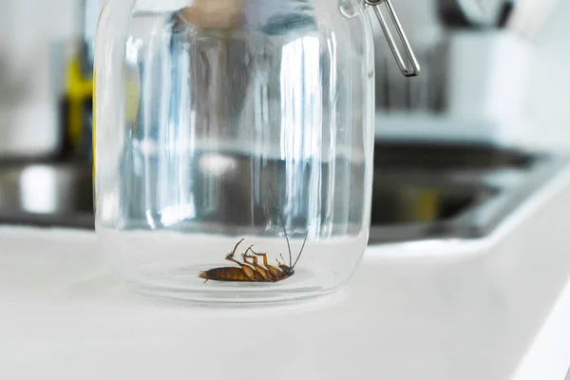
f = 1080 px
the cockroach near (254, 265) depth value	0.397 m.
